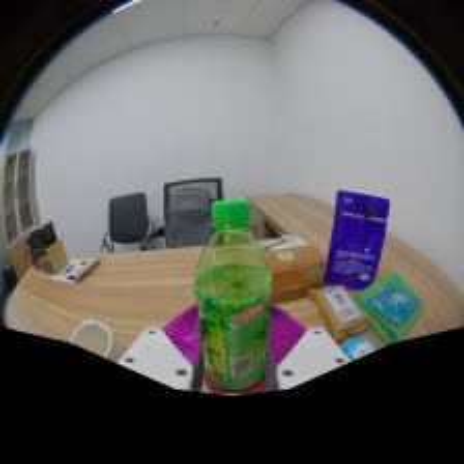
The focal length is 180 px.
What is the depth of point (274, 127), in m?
1.409
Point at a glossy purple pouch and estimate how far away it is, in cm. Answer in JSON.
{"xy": [357, 237], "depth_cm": 29.1}
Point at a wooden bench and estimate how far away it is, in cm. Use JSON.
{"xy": [125, 280], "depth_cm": 37.7}
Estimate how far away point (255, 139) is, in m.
1.425
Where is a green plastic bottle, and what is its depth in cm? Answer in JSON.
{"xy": [233, 291], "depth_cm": 9.3}
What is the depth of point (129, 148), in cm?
125.5
